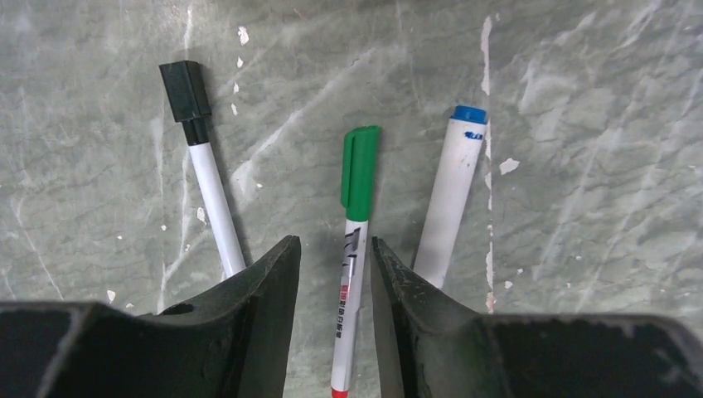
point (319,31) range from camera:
14.8 cm
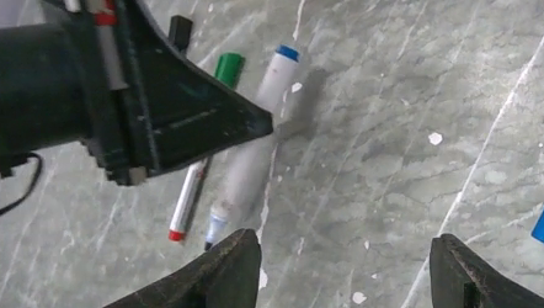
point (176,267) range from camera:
40.3 cm
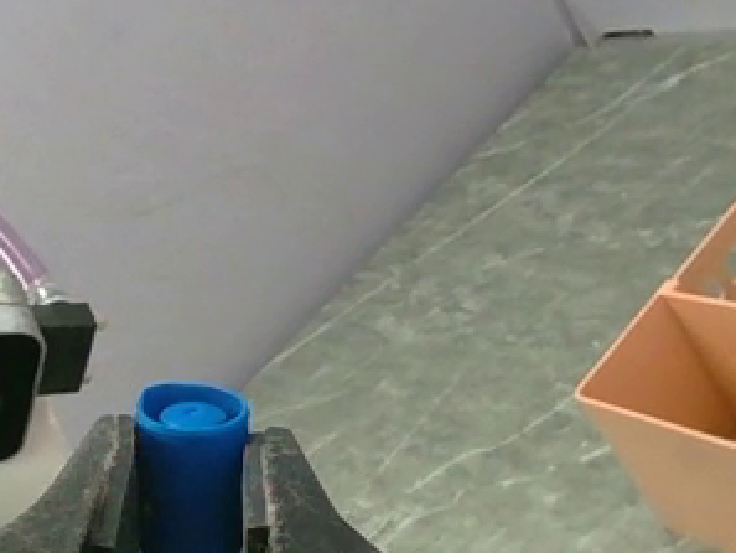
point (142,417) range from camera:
13.8 cm
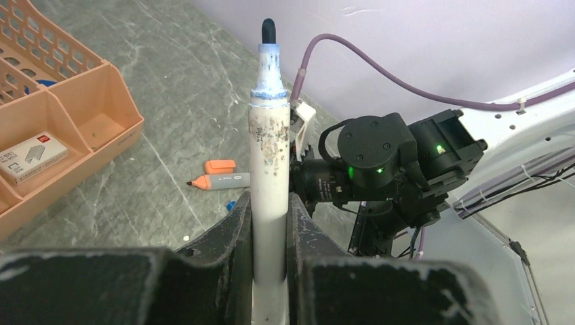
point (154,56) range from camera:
52.9 cm
